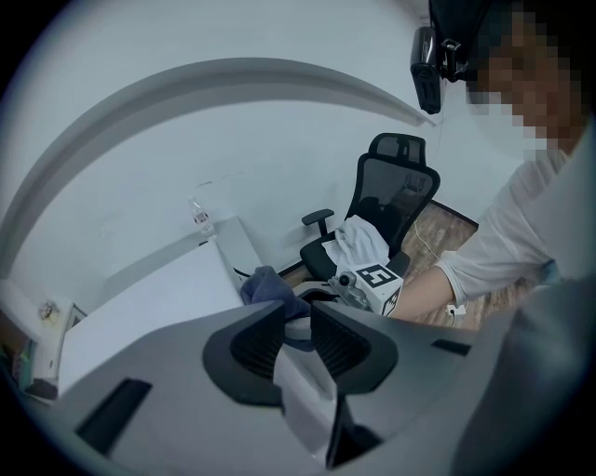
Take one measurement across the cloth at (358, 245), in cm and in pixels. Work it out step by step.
Real size ~ 33.5 cm
Edges: (331, 259), (380, 235)
Size in pixels = sqrt((380 - 331)**2 + (259 - 235)**2) = 55 px
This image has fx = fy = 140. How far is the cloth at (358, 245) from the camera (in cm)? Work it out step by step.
Distance = focal length * real size / size in pixels = 140 * 33.5 / 55 = 85.3 cm
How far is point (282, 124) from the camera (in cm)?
64.0
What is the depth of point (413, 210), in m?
0.620
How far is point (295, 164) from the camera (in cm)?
80.6
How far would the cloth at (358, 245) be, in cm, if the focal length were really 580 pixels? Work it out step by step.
Distance = focal length * real size / size in pixels = 580 * 33.5 / 55 = 353.3 cm
